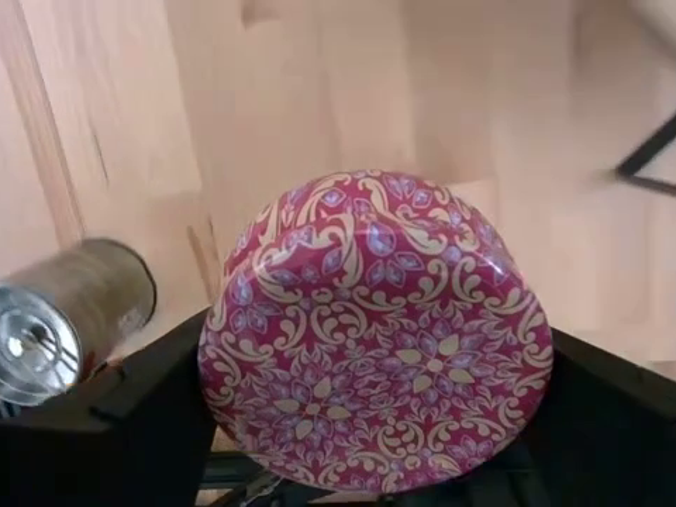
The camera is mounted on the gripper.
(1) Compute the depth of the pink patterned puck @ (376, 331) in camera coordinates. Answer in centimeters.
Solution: 7.5 centimetres.
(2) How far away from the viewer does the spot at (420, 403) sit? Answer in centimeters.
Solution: 8.2 centimetres.
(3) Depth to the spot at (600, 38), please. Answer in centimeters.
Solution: 26.1 centimetres.
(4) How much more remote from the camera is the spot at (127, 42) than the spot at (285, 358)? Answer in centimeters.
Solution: 20.6 centimetres.
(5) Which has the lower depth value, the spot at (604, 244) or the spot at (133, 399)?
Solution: The spot at (133, 399).
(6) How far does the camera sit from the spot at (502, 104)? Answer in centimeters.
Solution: 27.5 centimetres.
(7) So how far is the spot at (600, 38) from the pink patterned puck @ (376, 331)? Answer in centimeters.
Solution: 27.0 centimetres.
